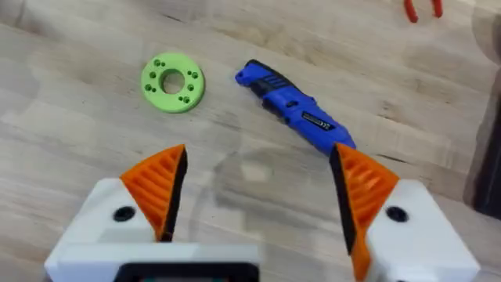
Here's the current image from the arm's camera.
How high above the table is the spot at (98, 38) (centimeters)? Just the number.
0.0

